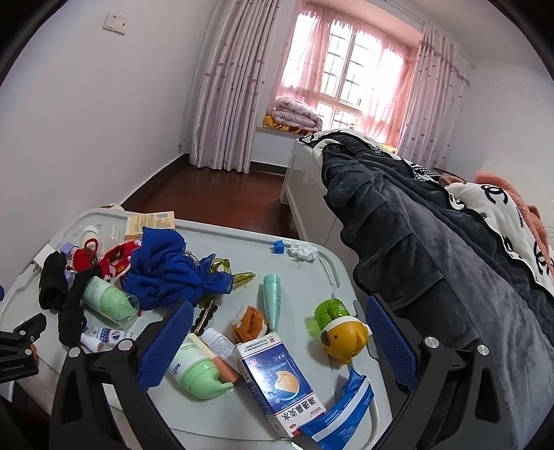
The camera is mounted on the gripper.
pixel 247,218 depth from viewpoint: 1.28 metres
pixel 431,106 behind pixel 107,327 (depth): 1.38 metres
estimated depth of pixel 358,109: 2.30 metres
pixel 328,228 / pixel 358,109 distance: 2.52 metres
